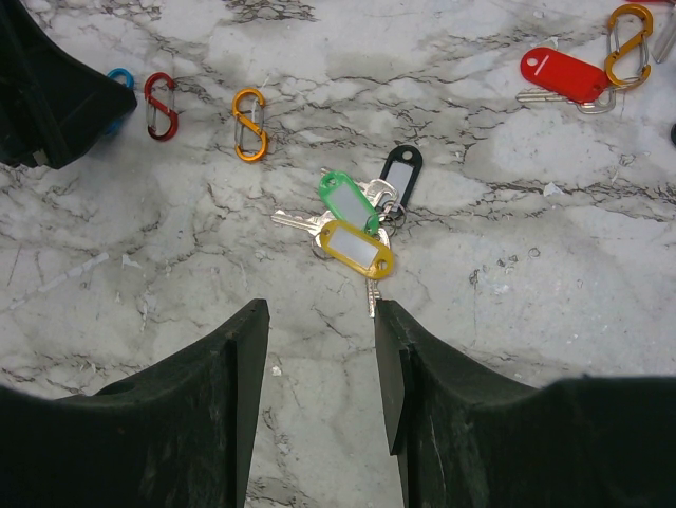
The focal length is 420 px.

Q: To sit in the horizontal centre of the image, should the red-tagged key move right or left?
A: Left
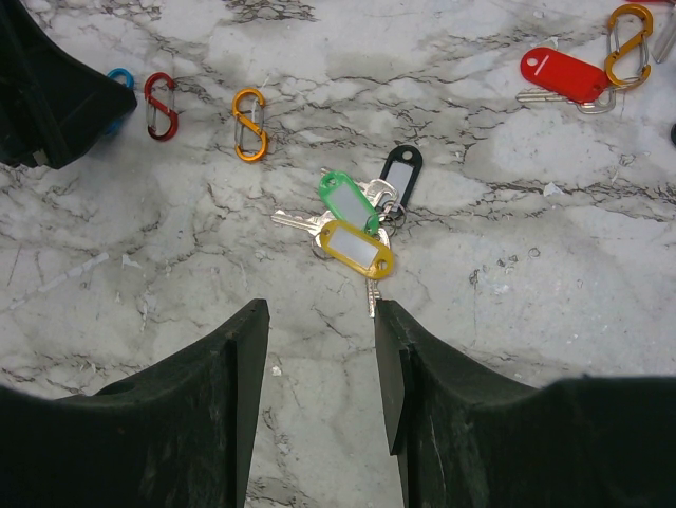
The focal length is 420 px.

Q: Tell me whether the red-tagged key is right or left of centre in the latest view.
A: Right
